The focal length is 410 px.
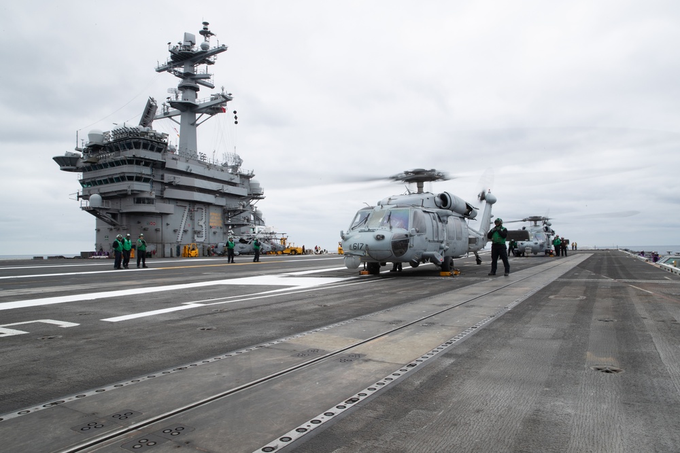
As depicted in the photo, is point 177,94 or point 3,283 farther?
point 177,94

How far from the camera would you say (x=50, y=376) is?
3.64 m

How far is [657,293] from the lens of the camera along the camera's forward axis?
9.22m

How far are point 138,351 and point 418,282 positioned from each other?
883 cm

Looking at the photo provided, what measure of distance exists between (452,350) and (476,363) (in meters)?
0.51

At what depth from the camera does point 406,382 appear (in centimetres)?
343

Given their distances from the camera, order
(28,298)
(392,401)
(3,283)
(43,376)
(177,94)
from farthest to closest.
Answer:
(177,94) > (3,283) > (28,298) > (43,376) > (392,401)

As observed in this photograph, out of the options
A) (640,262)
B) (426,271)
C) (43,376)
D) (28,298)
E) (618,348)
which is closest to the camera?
(43,376)

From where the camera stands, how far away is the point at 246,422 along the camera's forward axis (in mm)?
2697

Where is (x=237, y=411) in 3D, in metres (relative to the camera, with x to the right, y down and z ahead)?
(-0.72, 1.31, 2.88)

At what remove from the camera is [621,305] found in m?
7.48

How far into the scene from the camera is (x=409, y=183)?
1617 centimetres

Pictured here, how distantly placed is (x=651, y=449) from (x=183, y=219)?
46.6 meters

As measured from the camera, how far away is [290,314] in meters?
6.79

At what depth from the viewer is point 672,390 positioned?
127 inches

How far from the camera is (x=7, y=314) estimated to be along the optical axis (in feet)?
22.2

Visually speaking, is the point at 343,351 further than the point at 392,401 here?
Yes

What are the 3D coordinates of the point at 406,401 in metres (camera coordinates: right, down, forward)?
(0.49, 1.30, 3.04)

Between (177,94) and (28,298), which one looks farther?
(177,94)

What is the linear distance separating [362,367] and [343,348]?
2.42 feet

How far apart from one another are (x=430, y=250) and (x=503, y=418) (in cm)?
1157

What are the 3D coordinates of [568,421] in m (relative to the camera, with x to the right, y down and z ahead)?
(1.51, 1.29, 2.70)

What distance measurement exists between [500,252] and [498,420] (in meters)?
12.4
